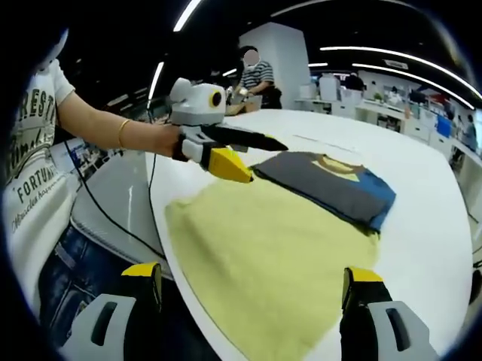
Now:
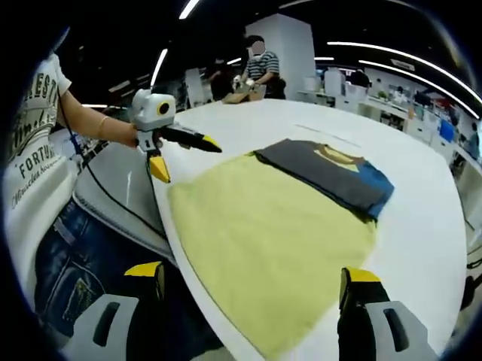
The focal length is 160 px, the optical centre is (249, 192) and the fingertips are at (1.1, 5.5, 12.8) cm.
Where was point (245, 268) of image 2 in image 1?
[244, 288]
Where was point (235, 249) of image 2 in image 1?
[233, 270]
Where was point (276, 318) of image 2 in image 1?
[277, 338]
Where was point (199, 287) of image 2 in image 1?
[198, 308]
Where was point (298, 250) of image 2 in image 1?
[298, 269]
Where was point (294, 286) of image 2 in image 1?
[295, 306]
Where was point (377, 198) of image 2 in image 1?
[379, 208]
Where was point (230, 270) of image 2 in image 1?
[229, 291]
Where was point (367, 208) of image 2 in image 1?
[369, 220]
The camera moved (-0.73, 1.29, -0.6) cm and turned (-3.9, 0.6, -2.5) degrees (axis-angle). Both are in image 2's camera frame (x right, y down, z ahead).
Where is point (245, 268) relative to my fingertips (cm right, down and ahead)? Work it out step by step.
Same point in image 1: (244, 288)
Lens distortion: too large to triangulate
Depth by eye ≈ 18.3 cm
Right of the camera ≈ -0.4 cm
Down from the camera ≈ 9.4 cm
Offset = (right, down, depth) - fingertips = (-0.4, 9.4, 18.3) - (1.1, 5.5, 12.8) = (-1.5, 3.9, 5.5) cm
Between the fingers? no
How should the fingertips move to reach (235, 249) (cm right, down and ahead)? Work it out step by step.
Same point in image 1: (233, 270)
Lens distortion: small
Without the rotation = (233, 270) rotated by (3.9, -0.6, 2.5) degrees = (229, 256)
Parallax in y = 256 - 249 = 7 px, too small to triangulate
Depth by eye ≈ 20.7 cm
Right of the camera ≈ -1.9 cm
Down from the camera ≈ 7.7 cm
Offset = (right, down, depth) - fingertips = (-1.9, 7.7, 20.7) - (1.1, 5.5, 12.8) = (-3.0, 2.2, 7.9) cm
Between the fingers? no
